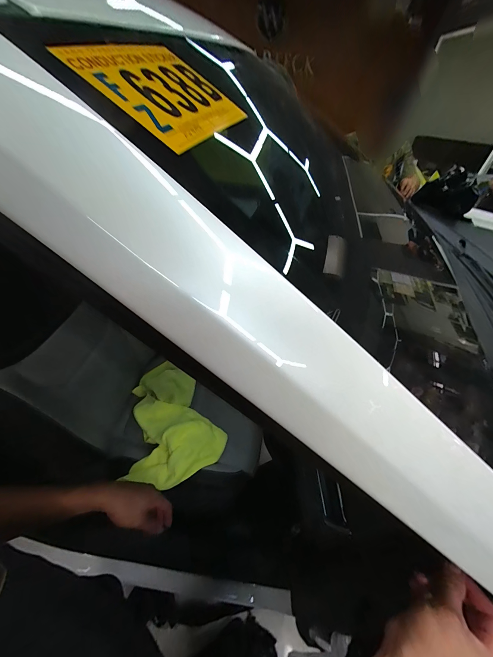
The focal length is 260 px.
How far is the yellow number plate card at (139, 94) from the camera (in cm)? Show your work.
Endpoints: (46, 46), (182, 154)
Physical size ≈ 13.6 cm
Apparent size = √((182 − 46)² + (154 − 46)²) = 174 px
Depth = focal length × physical size / apparent size = 260 × 13.6 / 174 = 20.3 cm
